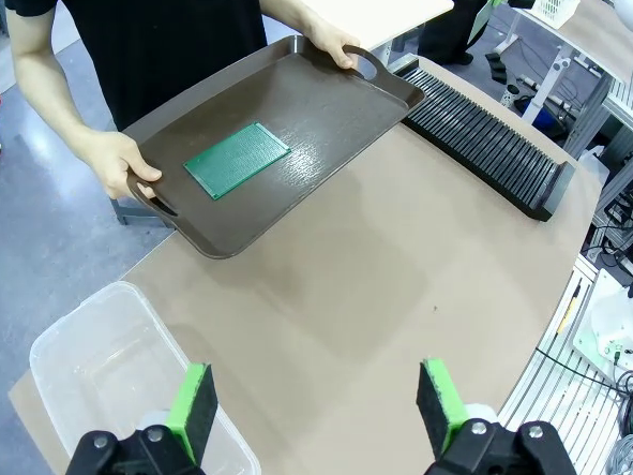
Pixel [104, 183] is at a depth of 45 centimetres.
The direct distance between pixel [191, 176] and pixel [478, 65] works out to 252 centimetres.
Measured from the camera, pixel [392, 6] is 106 centimetres away.
Between pixel [172, 163] and pixel [478, 65], the one that lies farther from the camera is pixel [478, 65].
Along the camera's viewing axis, pixel [573, 89] is 239 centimetres out.
The distance between the lens and pixel [210, 135] is 53 centimetres.
